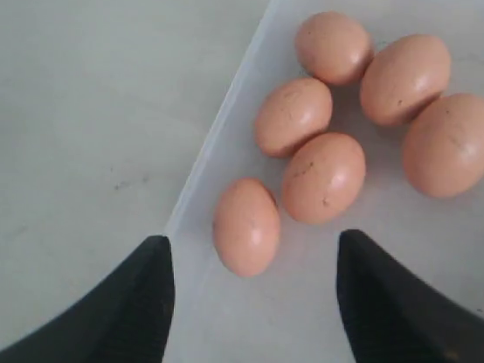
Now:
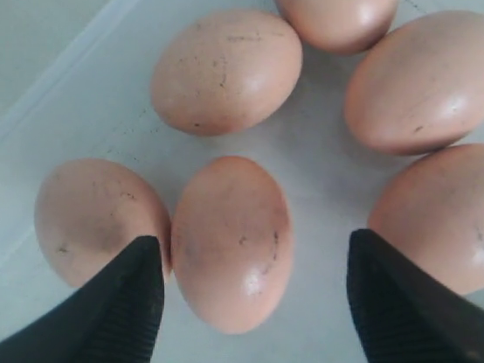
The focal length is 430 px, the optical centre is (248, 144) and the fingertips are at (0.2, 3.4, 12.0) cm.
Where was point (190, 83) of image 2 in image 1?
[271, 126]
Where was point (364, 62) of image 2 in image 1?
[362, 82]
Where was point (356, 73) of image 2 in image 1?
[360, 90]
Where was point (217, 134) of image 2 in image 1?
[295, 150]
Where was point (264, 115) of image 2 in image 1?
[319, 128]
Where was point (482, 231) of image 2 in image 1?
[453, 137]
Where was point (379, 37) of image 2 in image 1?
[366, 65]
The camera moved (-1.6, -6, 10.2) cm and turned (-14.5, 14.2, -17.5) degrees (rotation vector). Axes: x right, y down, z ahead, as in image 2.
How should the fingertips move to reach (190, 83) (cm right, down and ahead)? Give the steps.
Same point in image 1: (271, 126)
Lens distortion: small
Corrected for the turn = (271, 126) rotated by (14.5, -14.2, 17.5) degrees = (185, 5)
Disparity in y = 5 − 83 = -78 px
Pixels from centre = 5 − 144 = -139 px
Depth = (focal length × move down − pixels from centre × move ahead) / disparity = (430 × (-6) − (-139) × 10.2) / (-78) = (-2580 − (-1417.8)) / (-78) = -1162.2 / (-78) = 14.9 cm
Right of the camera = (x − centre x) × depth / focal length = (190 − 248) × 14.9 / 430 = -2.0 cm
Down from the camera = (y − centre y) × depth / focal length = (83 − 144) × 14.9 / 430 = -2.1 cm
From the fingertips = (right, down, depth) − fingertips = (-2.0, -2.1, 14.9) − (0.2, 3.4, 12.0) = (-2.2, -5.5, 2.9) cm
Between the fingers? no
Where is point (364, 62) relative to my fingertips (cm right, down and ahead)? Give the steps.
Same point in image 1: (362, 82)
Lens distortion: small
Corrected for the turn = (362, 82) rotated by (14.5, -14.2, 17.5) degrees = (288, -7)
Disparity in x = 288 − 364 = -76 px
Pixels from centre = 288 − 248 = 40 px
Depth = (focal length × move right − pixels from centre × move ahead) / disparity = (430 × (-1.6) − 40 × 10.2) / (-76) = (-688 − 408) / (-76) = -1096 / (-76) = 14.4 cm
Right of the camera = (x − centre x) × depth / focal length = (364 − 248) × 14.4 / 430 = 3.9 cm
Down from the camera = (y − centre y) × depth / focal length = (62 − 144) × 14.4 / 430 = -2.7 cm
From the fingertips = (right, down, depth) − fingertips = (3.9, -2.7, 14.4) − (0.2, 3.4, 12.0) = (3.7, -6.1, 2.4) cm
Between the fingers? no
